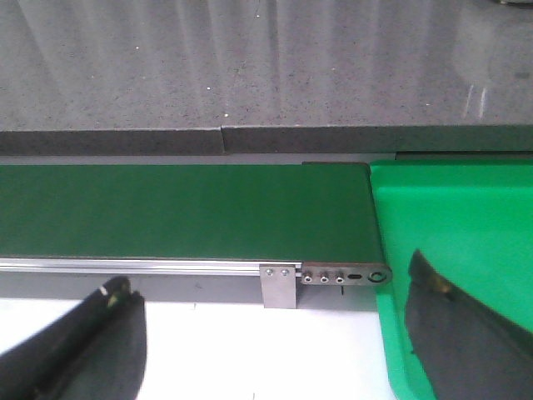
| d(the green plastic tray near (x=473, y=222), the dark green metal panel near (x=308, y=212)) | 21.5 cm |
